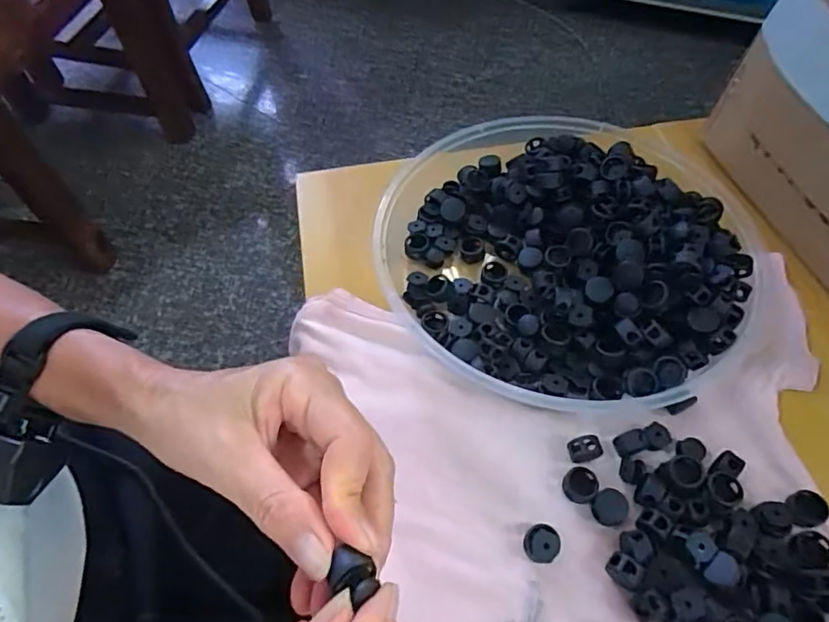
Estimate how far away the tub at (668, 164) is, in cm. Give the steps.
Edge pixels: (369, 242), (765, 242)
Physical size ≈ 25.3 cm
Size in the image = 765 - 369 = 396 px
Focal length ≈ 530 px
Distance = focal length × physical size / size in the image = 530 × 25.3 / 396 = 33.9 cm
